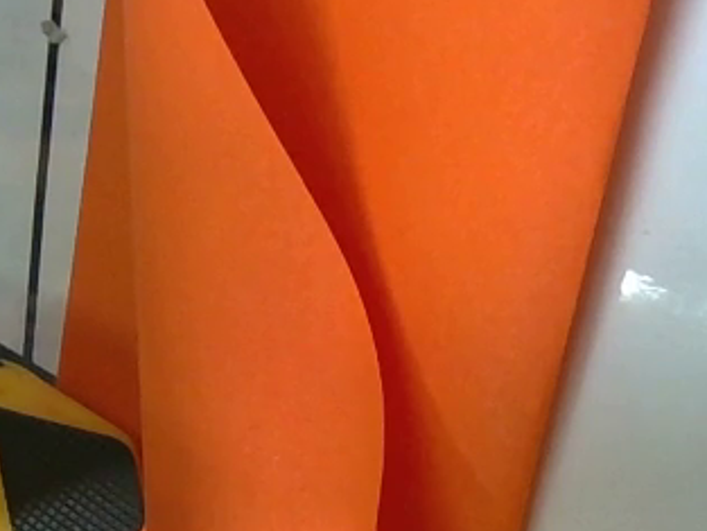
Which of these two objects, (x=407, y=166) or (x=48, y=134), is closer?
(x=407, y=166)

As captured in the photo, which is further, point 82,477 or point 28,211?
point 28,211

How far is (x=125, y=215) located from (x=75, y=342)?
0.025 meters

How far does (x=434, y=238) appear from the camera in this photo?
0.088m

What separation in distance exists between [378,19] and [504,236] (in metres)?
0.027

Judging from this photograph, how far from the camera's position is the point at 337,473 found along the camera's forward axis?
93 millimetres

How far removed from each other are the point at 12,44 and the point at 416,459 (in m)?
0.118

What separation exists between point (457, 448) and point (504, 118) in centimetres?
3.1

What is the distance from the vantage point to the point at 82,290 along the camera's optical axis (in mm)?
144

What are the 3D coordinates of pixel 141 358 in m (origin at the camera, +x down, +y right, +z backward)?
(0.012, -0.027, -0.113)

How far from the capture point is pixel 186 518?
0.108 metres

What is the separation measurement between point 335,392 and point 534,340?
23mm

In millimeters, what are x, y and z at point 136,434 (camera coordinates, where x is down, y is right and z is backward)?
(25, -32, -131)

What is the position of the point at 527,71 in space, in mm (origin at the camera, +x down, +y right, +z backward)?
(-17, 15, -81)

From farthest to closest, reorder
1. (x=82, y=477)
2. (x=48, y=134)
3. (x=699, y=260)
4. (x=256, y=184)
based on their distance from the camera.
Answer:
(x=48, y=134) → (x=82, y=477) → (x=256, y=184) → (x=699, y=260)

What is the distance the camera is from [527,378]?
0.268 ft

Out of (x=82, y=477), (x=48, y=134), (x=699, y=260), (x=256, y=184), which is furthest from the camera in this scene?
(x=48, y=134)

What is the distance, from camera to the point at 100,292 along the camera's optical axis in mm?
140

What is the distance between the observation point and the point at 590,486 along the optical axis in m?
0.079

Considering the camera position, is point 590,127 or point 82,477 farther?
point 82,477

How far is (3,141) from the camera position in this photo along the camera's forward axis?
0.168 meters

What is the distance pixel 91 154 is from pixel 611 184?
0.091m

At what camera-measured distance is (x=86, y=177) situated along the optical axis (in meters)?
0.144
